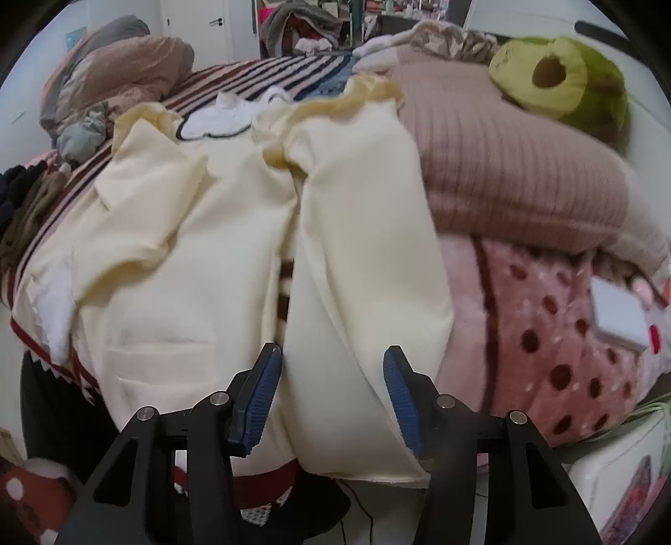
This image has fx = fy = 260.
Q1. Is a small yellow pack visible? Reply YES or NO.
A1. NO.

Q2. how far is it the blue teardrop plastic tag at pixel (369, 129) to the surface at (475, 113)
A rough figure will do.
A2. Not found.

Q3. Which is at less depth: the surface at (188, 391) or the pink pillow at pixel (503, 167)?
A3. The surface at (188, 391).

